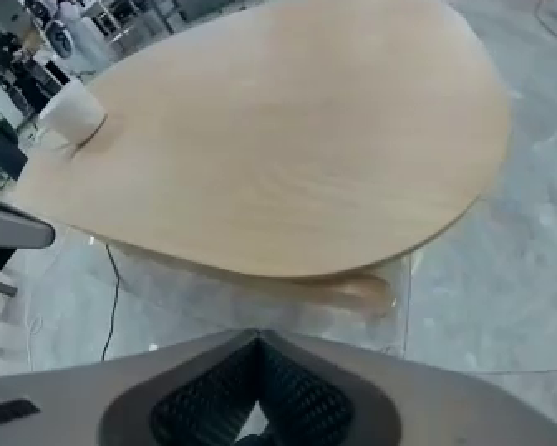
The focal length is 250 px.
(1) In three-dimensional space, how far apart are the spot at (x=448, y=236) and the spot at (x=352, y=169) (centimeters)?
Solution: It's about 56.2 centimeters.
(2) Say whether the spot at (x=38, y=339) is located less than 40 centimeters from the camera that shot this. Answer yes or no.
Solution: no
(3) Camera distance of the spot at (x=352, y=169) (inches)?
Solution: Roughly 6.9 inches.
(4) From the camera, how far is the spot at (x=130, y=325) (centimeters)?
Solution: Somewhere near 73.7 centimeters.
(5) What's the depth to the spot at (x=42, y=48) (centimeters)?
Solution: It's 197.3 centimeters away.
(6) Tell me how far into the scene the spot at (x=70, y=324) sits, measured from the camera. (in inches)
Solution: I'd estimate 31.6 inches.
